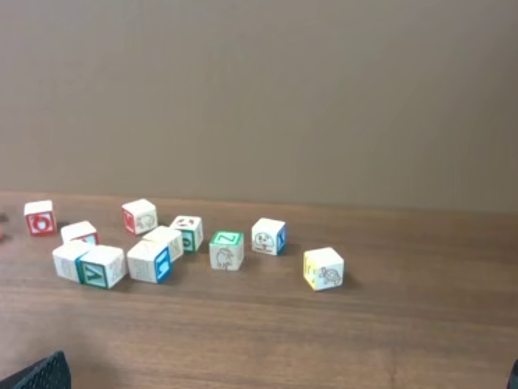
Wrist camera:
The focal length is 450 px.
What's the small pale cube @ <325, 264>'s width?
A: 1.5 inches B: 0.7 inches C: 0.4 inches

A

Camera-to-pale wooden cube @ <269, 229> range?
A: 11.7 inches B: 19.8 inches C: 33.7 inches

B

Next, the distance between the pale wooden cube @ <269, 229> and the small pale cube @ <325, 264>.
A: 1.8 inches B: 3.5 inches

B

